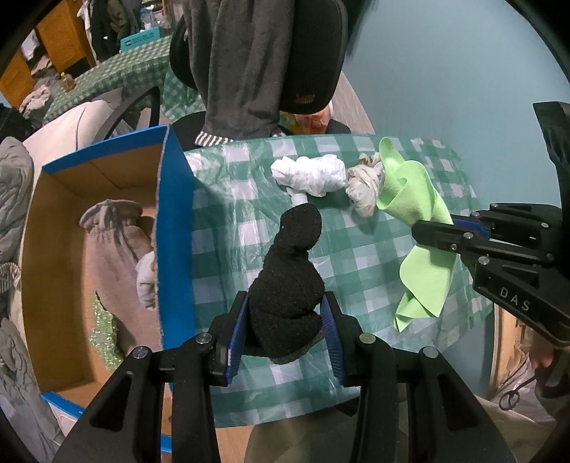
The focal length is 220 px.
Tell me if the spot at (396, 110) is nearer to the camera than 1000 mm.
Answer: Yes
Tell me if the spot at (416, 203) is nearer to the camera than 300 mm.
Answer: Yes
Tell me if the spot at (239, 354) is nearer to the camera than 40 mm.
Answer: No
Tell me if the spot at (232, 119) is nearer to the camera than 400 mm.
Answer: No
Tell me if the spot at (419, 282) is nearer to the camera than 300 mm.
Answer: Yes
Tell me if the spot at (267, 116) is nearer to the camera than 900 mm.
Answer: Yes
